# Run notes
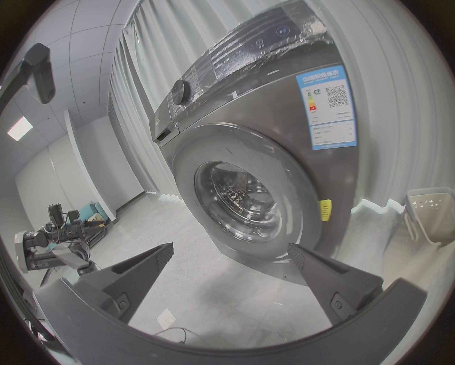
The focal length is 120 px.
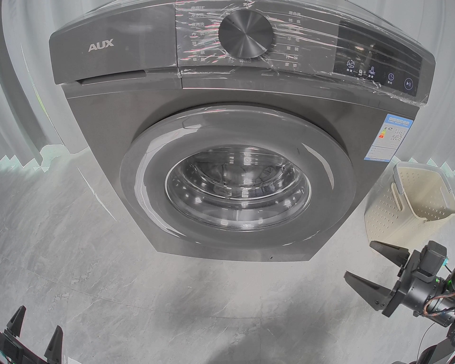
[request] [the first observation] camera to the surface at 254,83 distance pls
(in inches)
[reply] approx. 6.2 in
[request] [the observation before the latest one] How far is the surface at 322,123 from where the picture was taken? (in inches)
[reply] approx. 5.3 in
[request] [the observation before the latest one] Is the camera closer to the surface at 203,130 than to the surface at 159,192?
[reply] yes
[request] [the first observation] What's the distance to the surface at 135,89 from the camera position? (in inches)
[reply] approx. 39.5 in
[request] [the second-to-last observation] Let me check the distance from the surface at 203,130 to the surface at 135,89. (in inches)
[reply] approx. 62.5 in
